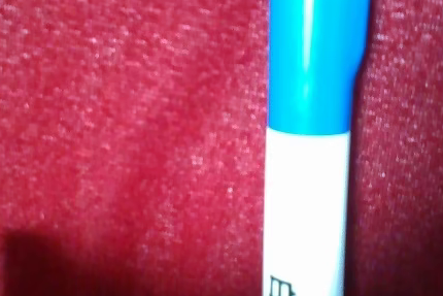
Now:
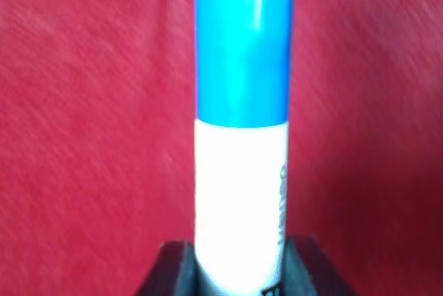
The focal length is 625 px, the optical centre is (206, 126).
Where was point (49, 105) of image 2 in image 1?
out of view
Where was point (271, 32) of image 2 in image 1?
moved
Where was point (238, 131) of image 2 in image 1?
moved
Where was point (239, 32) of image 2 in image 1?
moved
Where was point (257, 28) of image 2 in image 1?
moved
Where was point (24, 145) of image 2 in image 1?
out of view
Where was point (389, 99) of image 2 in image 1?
out of view
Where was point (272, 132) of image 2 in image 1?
moved
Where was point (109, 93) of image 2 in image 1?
out of view
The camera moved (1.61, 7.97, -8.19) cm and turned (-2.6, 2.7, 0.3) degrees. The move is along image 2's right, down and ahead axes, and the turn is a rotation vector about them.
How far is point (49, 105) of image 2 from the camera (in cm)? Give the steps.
Same point in image 1: out of view, so can't triangulate
Depth ≈ 23.4 cm
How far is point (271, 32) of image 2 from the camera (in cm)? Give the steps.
Same point in image 1: it moved, so can't triangulate
Depth ≈ 9.3 cm
